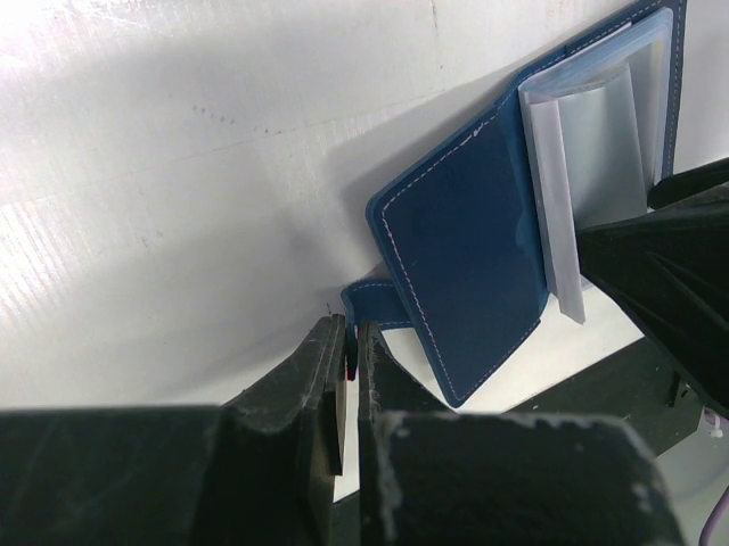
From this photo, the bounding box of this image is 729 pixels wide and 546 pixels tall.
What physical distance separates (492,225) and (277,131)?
0.082 meters

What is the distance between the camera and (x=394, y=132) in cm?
14.9

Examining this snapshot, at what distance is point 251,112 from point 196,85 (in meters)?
0.016

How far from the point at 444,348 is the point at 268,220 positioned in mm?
79

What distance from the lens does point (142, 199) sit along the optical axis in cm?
12.5

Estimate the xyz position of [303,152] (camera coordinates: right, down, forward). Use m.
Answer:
(-0.021, -0.039, 0.139)

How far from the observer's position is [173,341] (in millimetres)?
146

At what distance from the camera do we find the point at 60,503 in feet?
0.098

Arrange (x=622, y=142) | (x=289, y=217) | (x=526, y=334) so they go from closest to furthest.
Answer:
(x=289, y=217)
(x=622, y=142)
(x=526, y=334)

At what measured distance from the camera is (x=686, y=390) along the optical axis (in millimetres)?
323

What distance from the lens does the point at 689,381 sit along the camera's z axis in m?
0.144

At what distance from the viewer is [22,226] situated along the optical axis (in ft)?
0.380

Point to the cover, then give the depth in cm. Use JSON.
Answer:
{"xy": [468, 273], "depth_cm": 16.3}

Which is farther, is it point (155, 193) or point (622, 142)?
point (622, 142)

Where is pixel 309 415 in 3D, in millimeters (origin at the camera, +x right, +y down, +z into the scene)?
(-9, 21, 69)

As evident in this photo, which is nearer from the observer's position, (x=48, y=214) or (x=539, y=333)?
(x=48, y=214)

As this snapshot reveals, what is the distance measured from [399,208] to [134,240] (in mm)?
79

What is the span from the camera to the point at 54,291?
0.125 meters
